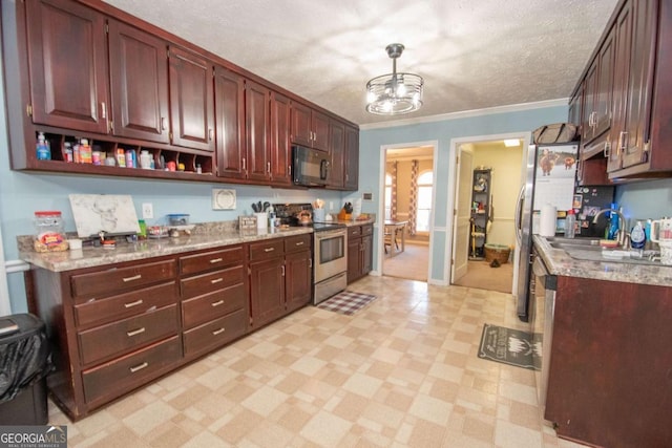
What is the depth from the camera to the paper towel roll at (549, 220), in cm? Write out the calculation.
Opposite edges: (549, 204), (546, 237)
Actual size across the view ≈ 30.6 cm
Apparent size = √((549 - 546)² + (237 - 204)²) = 33 px
Focal length ≈ 290 px
Depth = focal length × actual size / apparent size = 290 × 30.6 / 33 = 268.9 cm
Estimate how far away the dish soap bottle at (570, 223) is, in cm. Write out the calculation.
Opposite edges: (571, 208), (569, 238)
Actual size across the view ≈ 27.1 cm
Apparent size = √((571 - 569)² + (238 - 208)²) = 30 px
Depth = focal length × actual size / apparent size = 290 × 27.1 / 30 = 262.0 cm
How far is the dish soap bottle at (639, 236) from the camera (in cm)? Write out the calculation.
Opposite edges: (638, 220), (638, 249)
Actual size across the view ≈ 18.8 cm
Apparent size = 249 - 220 = 29 px
Depth = focal length × actual size / apparent size = 290 × 18.8 / 29 = 188.0 cm
